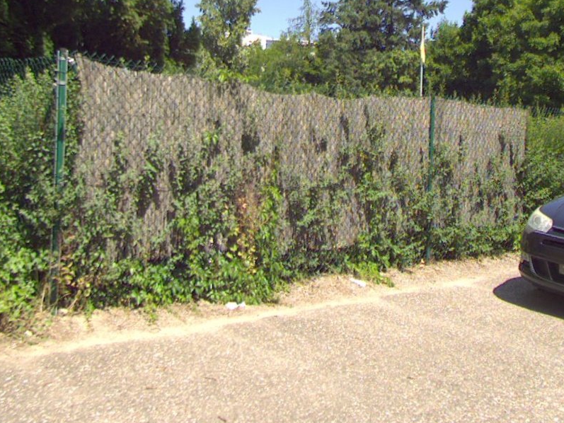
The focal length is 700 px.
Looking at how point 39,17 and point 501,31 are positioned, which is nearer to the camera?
point 39,17

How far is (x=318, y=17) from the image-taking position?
7405 centimetres

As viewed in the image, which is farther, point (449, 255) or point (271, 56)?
point (271, 56)

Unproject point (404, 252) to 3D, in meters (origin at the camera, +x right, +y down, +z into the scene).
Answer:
(1.26, 0.40, 7.36)

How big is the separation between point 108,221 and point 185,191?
74cm

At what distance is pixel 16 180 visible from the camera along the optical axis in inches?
213

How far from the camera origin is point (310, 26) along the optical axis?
72.9m

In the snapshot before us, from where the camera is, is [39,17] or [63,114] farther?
[39,17]

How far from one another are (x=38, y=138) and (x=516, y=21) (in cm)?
3951

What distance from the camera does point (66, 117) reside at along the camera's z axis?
5.18 metres

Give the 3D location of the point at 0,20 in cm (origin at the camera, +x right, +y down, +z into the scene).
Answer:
(-329, -214, 797)

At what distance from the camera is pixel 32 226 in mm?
5215

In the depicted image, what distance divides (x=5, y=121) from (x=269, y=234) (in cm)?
229

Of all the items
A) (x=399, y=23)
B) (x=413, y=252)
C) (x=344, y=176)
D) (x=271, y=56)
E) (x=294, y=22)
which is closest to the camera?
(x=344, y=176)

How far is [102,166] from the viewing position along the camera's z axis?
5.11 meters

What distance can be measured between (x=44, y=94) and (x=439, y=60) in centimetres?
5409

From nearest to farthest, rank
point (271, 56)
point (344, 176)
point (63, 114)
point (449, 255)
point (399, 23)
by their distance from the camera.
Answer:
point (63, 114) < point (344, 176) < point (449, 255) < point (399, 23) < point (271, 56)

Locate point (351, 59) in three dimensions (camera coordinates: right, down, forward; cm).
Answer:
(583, -1237, 5869)

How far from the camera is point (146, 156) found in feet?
17.3

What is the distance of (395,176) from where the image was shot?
23.1ft

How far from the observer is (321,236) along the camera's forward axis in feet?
21.8

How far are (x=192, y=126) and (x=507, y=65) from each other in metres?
37.8

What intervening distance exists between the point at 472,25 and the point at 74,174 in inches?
1889
